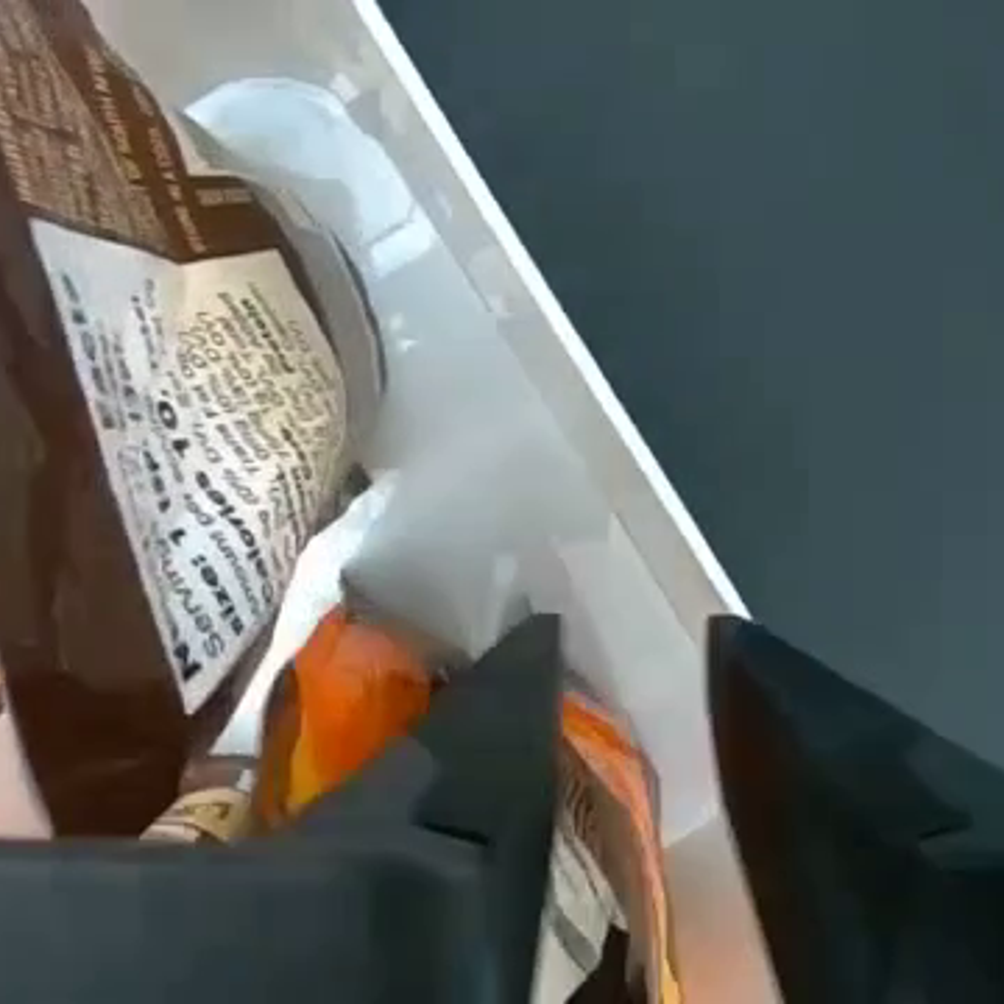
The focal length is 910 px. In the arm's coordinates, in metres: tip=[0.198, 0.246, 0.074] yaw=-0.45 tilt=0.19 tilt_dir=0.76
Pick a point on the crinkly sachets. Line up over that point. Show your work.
Crinkly sachets: pixel (68, 419)
Where the gripper would land: (575, 542)
Offset right in the picture ≈ -0.050 m
Offset up in the picture ≈ 0.032 m
Picture right, in the arm's axes = (cos(yaw), sin(yaw)) = (cos(-0.45), sin(-0.45)) = (0.900, -0.435)
Picture up, in the arm's axes = (-sin(yaw), cos(yaw)) = (0.435, 0.900)
Move = offset right × picture right + offset up × picture up = -0.050 × (0.900, -0.435) + 0.032 × (0.435, 0.900) = (-0.031, 0.051) m
New position = tip + move = (0.198, 0.246) + (-0.031, 0.051) = (0.167, 0.297) m
Distance to move = √((-0.031)² + 0.051²) = 0.060 m
Lined up to begin with (within 0.02 m)? 0.060 ≥ 0.02, so no
